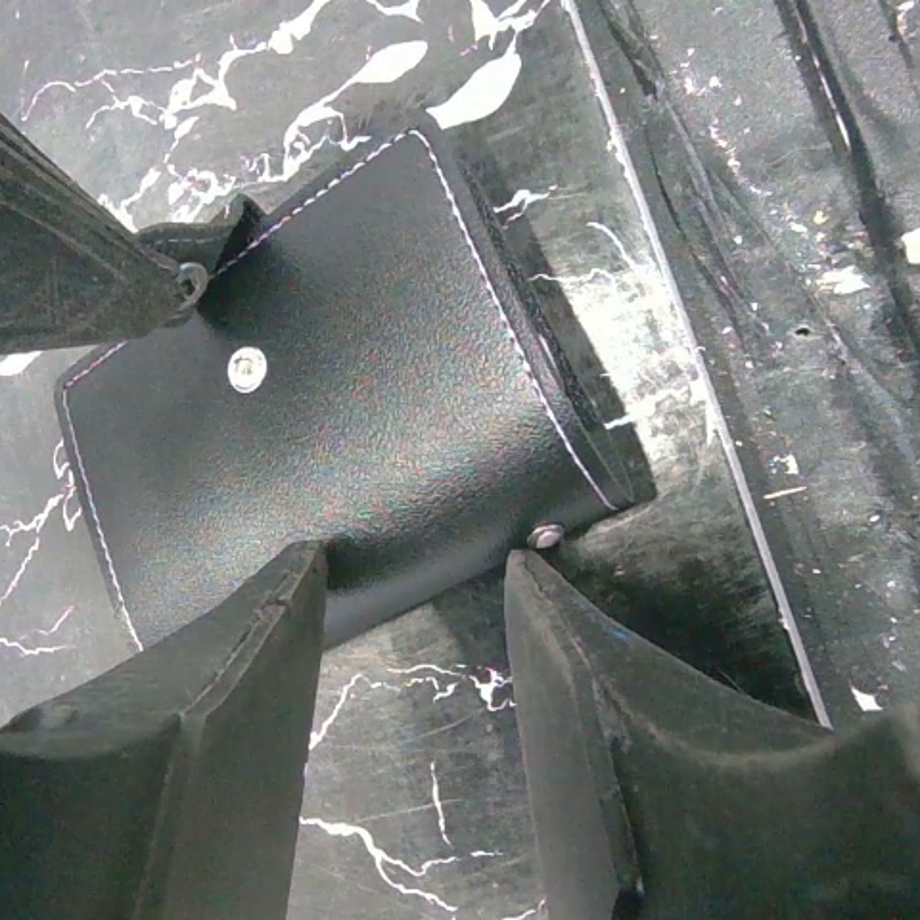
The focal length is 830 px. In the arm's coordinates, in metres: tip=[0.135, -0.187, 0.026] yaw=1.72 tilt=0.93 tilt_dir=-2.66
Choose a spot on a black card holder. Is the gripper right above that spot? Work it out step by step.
Black card holder: at (357, 413)
Spot straight below the gripper: (410, 566)
Error right in the image ≈ -0.007 m
Error up in the image ≈ 0.027 m
Image right, in the arm's axes = (cos(yaw), sin(yaw)) = (cos(1.72), sin(1.72)) = (-0.149, 0.989)
Image up, in the arm's axes = (-sin(yaw), cos(yaw)) = (-0.989, -0.149)
Move = error right × image right + error up × image up = -0.007 × (-0.149, 0.989) + 0.027 × (-0.989, -0.149) = (-0.026, -0.011) m
Target = tip + move = (0.135, -0.187) + (-0.026, -0.011) = (0.109, -0.198) m
Length of the move = √((-0.026)² + (-0.011)²) = 0.028 m
Lined up (within 0.02 m)? 0.028 ≥ 0.02, so no
